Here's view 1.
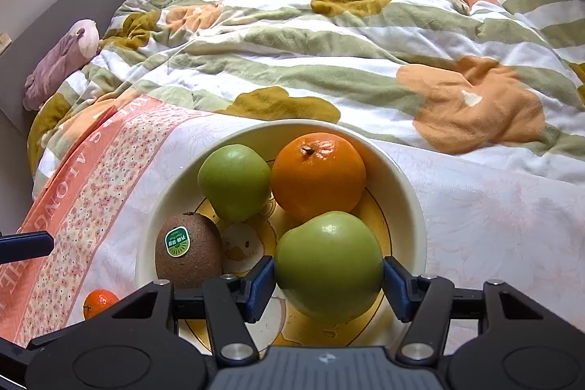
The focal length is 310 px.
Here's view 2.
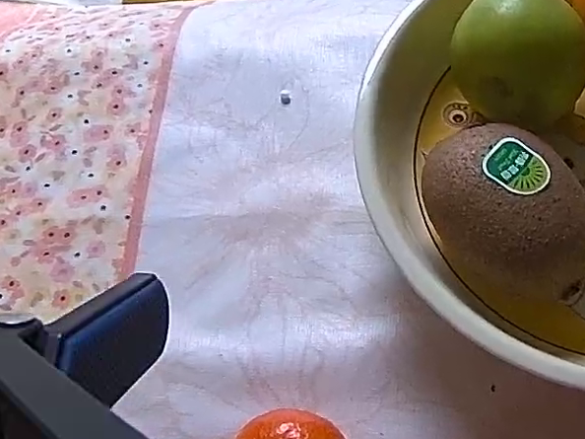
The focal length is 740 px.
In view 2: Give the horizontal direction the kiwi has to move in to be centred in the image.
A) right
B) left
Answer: B
